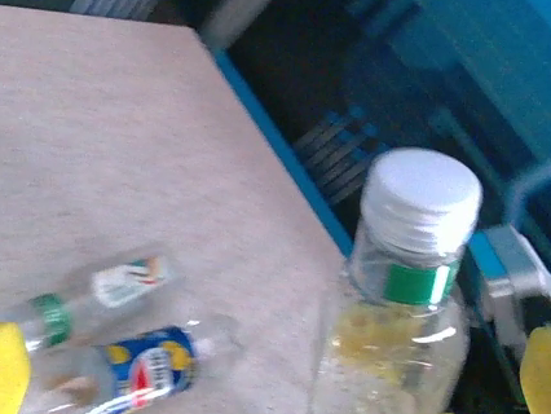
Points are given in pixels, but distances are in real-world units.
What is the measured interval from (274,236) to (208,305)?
173mm

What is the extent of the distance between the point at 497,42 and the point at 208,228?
0.45m

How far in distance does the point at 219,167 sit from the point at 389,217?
0.52 meters

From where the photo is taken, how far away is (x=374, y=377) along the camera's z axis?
234 millimetres

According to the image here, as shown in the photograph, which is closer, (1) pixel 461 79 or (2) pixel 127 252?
(2) pixel 127 252

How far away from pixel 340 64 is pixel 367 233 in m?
0.63

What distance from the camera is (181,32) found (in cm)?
81.9

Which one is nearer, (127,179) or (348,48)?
(127,179)

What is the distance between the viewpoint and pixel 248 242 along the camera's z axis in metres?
0.65

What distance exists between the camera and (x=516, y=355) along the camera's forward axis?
0.756 ft

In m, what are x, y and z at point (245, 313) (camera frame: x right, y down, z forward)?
(-0.035, 0.119, 0.579)

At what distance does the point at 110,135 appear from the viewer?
583 millimetres

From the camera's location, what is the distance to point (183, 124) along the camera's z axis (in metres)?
0.69

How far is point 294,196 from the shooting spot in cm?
78.1

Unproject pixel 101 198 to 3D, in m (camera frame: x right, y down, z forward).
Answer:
(-0.183, -0.009, 0.527)

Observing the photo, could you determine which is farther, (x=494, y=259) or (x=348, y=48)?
(x=348, y=48)

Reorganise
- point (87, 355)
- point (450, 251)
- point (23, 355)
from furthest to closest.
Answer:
point (87, 355), point (450, 251), point (23, 355)

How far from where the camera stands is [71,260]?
46.6cm

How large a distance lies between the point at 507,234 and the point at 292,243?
1.589 feet

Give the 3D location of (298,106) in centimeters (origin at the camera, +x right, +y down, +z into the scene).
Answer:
(3.8, -17.0, 84.3)

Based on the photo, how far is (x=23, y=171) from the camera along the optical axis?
47.9cm

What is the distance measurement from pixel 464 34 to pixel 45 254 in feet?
1.93

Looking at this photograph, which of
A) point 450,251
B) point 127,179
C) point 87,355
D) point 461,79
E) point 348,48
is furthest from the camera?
point 348,48
